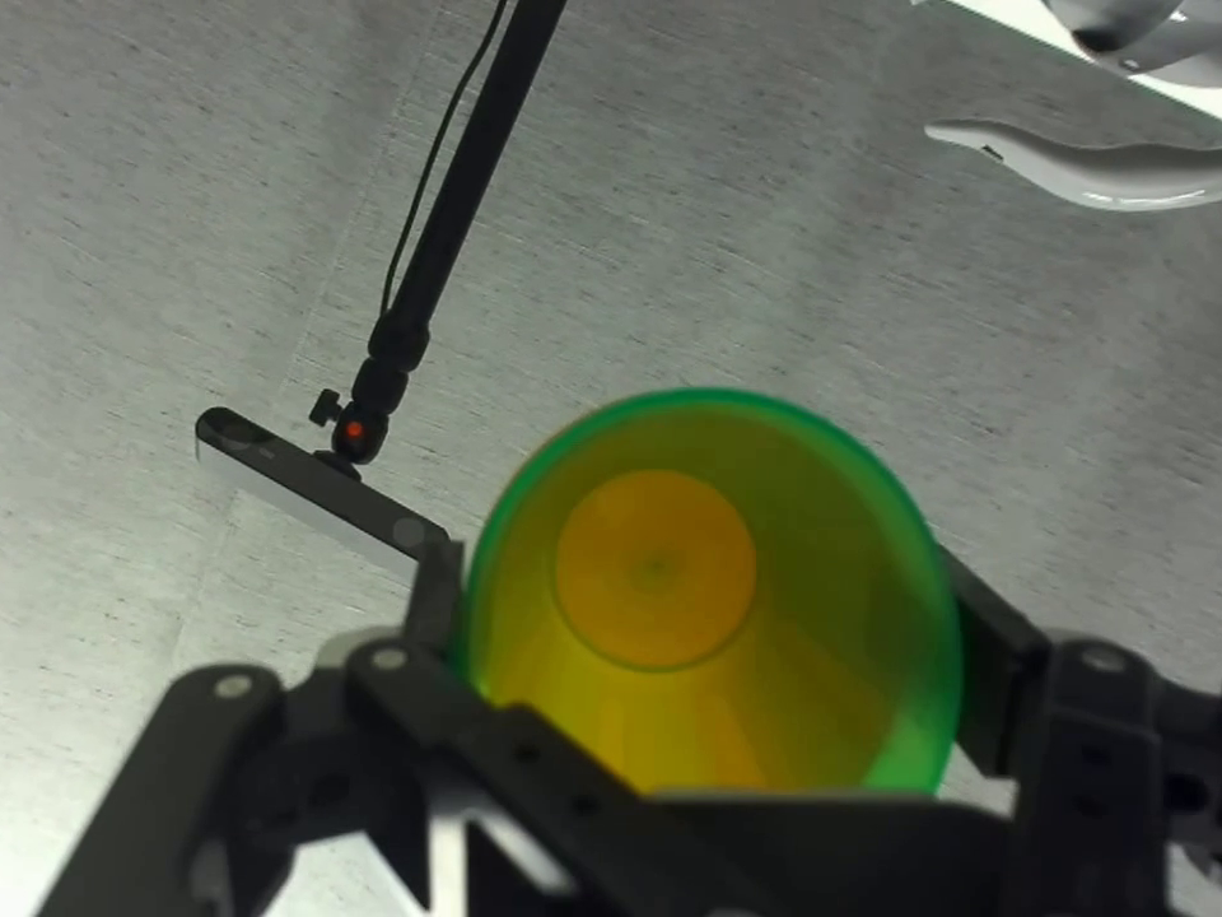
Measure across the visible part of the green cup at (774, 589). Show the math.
Actual size ≈ 7.3 cm
Endpoints: (468, 591), (948, 589)
Size in the image = √((948 − 468)² + (591 − 589)²) = 480 px
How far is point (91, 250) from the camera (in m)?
1.083
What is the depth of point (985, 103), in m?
0.876
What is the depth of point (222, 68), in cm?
100.4
